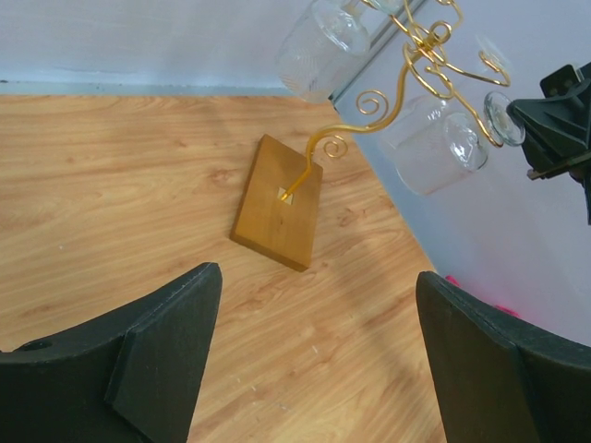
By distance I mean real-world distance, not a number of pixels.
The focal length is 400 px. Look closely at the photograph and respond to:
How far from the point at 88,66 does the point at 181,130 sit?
139 mm

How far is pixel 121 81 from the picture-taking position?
1.906ft

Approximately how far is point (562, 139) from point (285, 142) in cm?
44.8

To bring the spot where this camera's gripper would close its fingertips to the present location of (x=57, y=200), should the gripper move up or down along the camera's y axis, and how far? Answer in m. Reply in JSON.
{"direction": "up", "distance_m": 0.043}

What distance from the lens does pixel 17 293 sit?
0.384m

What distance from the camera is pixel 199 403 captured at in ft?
1.381

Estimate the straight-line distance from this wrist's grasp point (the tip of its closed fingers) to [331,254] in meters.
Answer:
0.493

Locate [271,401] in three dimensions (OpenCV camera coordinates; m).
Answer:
(-0.028, 0.210, 0.463)

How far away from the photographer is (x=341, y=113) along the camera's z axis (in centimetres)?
93.7

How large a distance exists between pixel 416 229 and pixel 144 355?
0.833 meters

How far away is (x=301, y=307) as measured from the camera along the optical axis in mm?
554

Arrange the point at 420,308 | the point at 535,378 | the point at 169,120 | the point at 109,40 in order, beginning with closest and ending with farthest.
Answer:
the point at 535,378 < the point at 420,308 < the point at 109,40 < the point at 169,120

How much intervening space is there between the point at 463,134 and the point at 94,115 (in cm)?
44.9

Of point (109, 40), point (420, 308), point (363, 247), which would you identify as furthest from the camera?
point (363, 247)

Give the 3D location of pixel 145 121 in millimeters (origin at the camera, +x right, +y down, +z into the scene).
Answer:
(-208, -139, 567)

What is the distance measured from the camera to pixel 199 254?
510 millimetres

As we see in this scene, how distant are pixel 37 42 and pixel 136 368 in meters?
0.530

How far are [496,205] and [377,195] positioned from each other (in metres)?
0.227

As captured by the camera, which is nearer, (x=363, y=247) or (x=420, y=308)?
(x=420, y=308)

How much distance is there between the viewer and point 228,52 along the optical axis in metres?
0.648

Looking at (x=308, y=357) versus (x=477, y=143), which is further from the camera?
(x=308, y=357)

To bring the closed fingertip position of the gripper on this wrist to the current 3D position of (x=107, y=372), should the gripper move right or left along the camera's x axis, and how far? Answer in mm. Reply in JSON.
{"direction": "left", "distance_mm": 42}

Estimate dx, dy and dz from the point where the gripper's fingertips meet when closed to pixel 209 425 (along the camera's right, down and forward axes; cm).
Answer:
(-9.7, 19.2, 26.6)

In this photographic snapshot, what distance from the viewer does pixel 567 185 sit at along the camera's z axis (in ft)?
2.123

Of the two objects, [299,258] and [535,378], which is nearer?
[535,378]

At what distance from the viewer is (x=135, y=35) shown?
53.3cm

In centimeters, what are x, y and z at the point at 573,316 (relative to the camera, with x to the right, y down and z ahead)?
(50.3, 17.1, 68.4)
